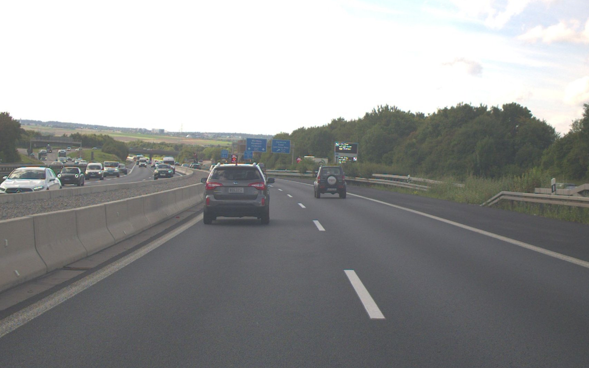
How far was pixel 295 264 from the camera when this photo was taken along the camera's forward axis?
19.3m

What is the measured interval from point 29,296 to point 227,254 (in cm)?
714

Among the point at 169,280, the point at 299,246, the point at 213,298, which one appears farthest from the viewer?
the point at 299,246

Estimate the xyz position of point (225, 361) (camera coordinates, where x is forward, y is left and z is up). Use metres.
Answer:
(9.44, 0.55, -1.41)

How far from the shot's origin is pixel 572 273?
58.2 ft

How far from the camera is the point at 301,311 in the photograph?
12860 mm

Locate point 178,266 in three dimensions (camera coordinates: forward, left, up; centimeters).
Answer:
(1838, 180, -128)

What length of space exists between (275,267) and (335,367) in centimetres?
919

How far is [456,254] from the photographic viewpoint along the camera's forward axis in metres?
21.4

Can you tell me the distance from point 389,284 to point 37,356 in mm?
7140

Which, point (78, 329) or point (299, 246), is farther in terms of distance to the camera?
point (299, 246)

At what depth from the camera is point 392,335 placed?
11.2m

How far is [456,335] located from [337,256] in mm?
9893

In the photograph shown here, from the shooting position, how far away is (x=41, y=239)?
1722cm

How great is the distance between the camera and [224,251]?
870 inches

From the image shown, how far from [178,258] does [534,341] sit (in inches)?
404

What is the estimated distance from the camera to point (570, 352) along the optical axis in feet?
32.9

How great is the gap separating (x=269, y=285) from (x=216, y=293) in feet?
4.21

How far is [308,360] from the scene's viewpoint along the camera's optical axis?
31.2ft

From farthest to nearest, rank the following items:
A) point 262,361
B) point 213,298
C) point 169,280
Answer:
point 169,280, point 213,298, point 262,361

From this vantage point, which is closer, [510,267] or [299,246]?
[510,267]

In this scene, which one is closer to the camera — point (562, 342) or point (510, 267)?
point (562, 342)

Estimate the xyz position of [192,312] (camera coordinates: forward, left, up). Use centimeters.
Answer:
(1273, 110, -137)
